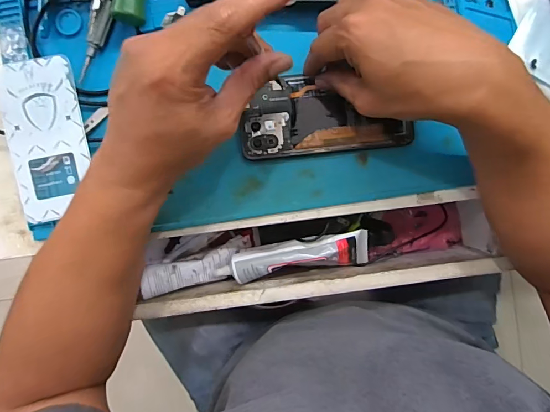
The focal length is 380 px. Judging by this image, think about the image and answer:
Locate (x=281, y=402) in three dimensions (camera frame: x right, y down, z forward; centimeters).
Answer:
(0.6, 15.4, 29.8)

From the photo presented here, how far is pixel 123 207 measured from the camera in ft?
0.890

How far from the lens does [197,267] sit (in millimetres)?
416

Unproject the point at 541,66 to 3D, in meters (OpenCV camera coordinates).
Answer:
(0.244, -0.128, 0.334)

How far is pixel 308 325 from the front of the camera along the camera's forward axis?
0.397 m

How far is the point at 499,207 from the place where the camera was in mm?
309

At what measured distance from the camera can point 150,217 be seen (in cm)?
29.1

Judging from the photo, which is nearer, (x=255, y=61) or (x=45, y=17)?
(x=255, y=61)

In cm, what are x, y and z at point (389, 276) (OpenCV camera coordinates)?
(11.6, 7.1, 37.8)

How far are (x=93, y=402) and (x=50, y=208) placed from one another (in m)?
0.183

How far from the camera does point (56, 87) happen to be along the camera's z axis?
351 mm

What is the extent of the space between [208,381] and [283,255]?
220mm

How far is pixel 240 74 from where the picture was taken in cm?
26.1

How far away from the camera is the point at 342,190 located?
0.355 metres

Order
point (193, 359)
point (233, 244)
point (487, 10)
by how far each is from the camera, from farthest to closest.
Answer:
point (193, 359)
point (233, 244)
point (487, 10)

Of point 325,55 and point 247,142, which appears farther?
point 247,142

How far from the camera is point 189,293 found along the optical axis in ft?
1.377

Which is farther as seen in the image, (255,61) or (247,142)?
(247,142)

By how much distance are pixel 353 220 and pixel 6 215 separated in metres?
0.356

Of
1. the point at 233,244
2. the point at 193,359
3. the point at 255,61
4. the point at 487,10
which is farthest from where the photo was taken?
the point at 193,359

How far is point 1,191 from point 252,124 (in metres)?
0.250

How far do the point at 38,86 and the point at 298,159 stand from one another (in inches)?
9.74

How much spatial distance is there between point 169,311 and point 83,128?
19.5 cm
